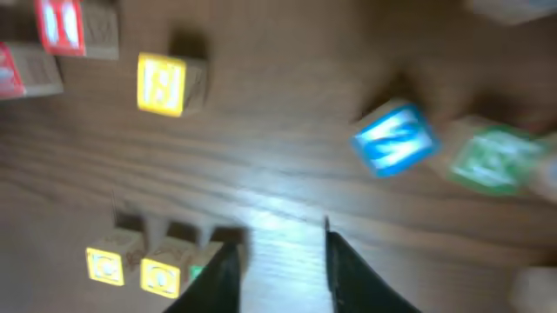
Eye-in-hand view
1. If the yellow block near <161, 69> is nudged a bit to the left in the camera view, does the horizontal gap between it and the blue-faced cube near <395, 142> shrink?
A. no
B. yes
A.
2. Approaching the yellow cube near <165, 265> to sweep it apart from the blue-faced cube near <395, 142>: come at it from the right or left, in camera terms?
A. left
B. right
B.
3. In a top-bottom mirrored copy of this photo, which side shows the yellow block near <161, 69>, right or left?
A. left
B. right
A.
